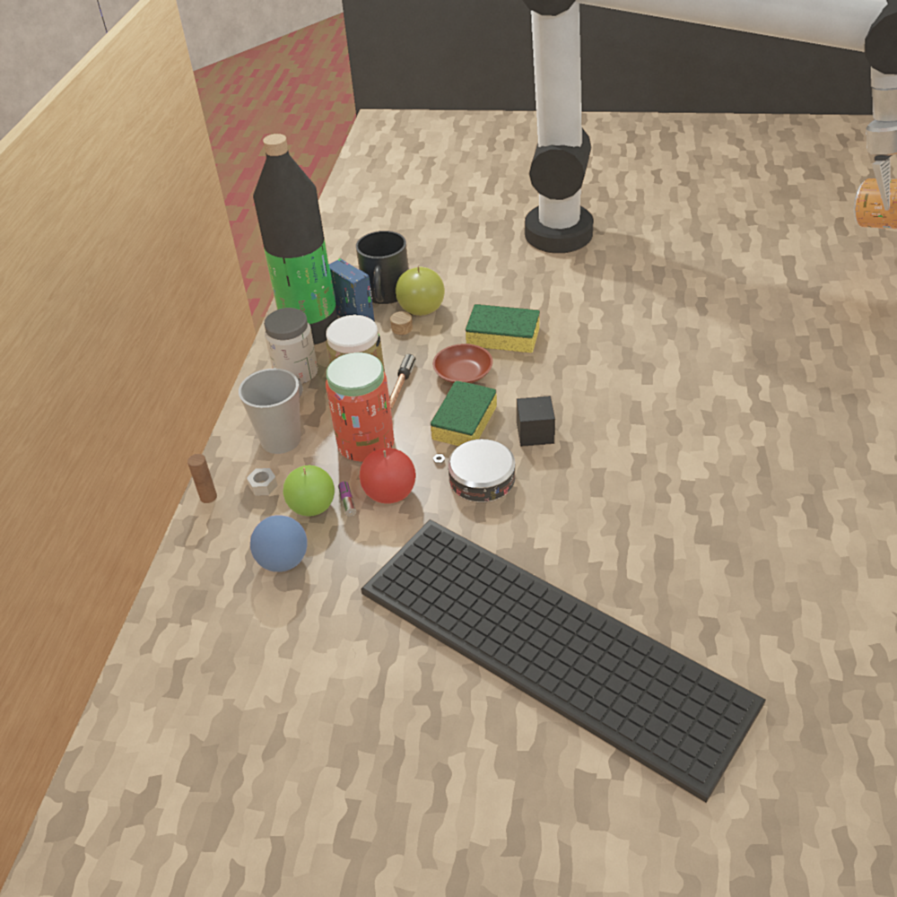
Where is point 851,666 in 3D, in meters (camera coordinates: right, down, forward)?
(0.424, 0.229, 1.027)

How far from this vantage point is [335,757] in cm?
98.4

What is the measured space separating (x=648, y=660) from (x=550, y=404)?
0.386m

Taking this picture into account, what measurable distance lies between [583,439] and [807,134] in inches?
38.00

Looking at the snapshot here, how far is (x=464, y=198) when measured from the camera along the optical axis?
1763 millimetres

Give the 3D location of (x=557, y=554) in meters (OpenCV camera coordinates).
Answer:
(0.129, 0.126, 1.157)

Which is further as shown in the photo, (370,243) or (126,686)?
(370,243)

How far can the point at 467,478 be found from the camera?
1.207 m

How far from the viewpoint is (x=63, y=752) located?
1.705 meters

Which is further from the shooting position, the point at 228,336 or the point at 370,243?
the point at 228,336

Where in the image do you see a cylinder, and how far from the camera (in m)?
[401, 323], 1.468 m

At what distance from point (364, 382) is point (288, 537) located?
0.217 metres

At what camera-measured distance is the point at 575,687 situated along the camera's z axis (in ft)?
3.308

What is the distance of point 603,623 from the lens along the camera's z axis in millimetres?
1062

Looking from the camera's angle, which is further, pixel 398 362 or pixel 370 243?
pixel 370 243

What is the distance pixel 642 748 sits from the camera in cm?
95.7

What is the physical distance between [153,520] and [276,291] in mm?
782

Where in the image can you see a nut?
[260, 477]

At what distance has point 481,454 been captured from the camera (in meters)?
1.236
